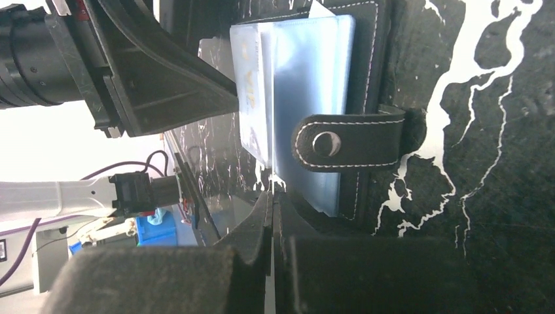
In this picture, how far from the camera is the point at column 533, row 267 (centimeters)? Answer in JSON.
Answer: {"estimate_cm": 8.0}
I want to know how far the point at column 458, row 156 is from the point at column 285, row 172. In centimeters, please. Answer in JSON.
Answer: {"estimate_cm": 11.0}
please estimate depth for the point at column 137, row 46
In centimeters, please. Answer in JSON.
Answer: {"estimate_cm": 17.5}
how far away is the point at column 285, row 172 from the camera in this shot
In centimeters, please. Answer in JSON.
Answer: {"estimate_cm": 18.8}
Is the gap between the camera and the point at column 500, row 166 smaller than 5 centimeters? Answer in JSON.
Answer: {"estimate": false}
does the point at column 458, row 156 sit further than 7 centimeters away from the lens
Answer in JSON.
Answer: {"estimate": true}
